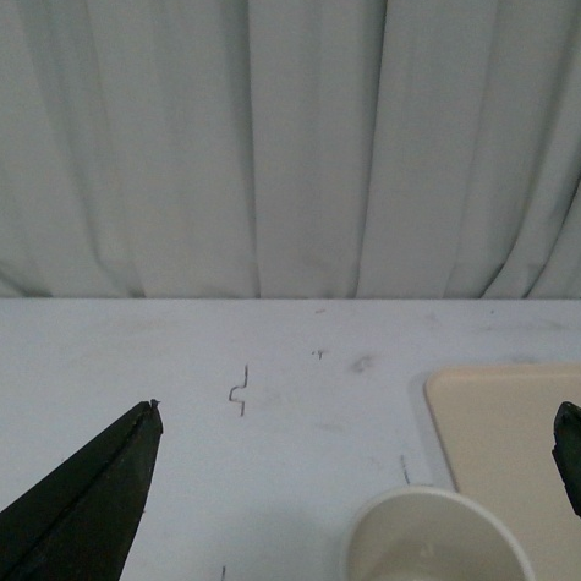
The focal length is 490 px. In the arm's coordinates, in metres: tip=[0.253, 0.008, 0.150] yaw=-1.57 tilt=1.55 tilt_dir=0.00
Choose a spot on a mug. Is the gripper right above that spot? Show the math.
Mug: pixel (433, 540)
Spot straight below the gripper: below the picture
Offset right in the picture: about 0.074 m
Offset up in the picture: about 0.099 m
Picture right, in the arm's axes = (cos(yaw), sin(yaw)) = (cos(-1.57), sin(-1.57)) = (0.001, -1.000)
Picture up, in the arm's axes = (-sin(yaw), cos(yaw)) = (1.000, 0.001)
Move = offset right * picture right + offset up * picture up = 0.074 * (0.001, -1.000) + 0.099 * (1.000, 0.001) = (0.099, -0.074) m
Goal = tip + move = (0.253, 0.008) + (0.099, -0.074) = (0.352, -0.066) m
Length of the move = sqrt(0.099^2 + (-0.074)^2) = 0.124 m
Lined up (within 0.02 m)? 0.124 >= 0.02, so no
